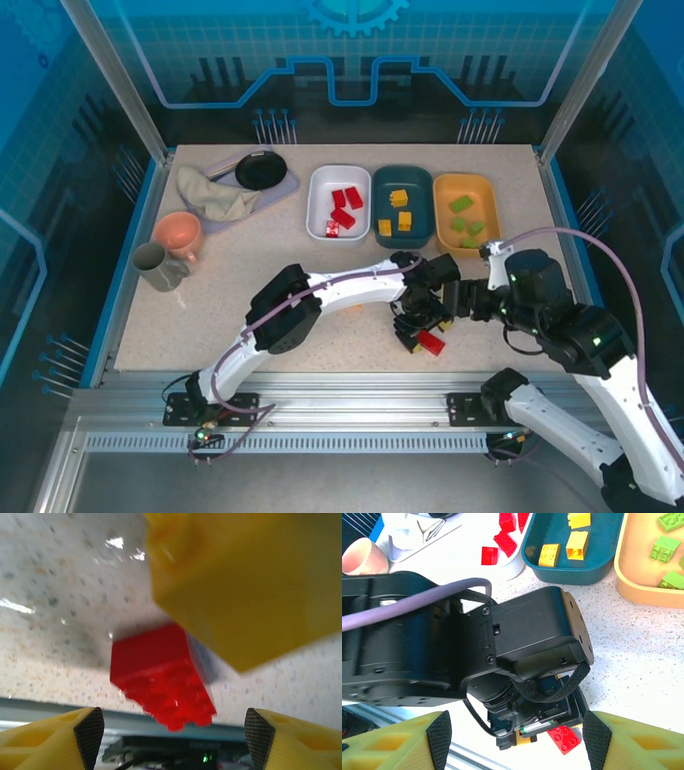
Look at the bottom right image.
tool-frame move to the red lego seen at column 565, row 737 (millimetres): 73 to the right, 184 down and 144 forward
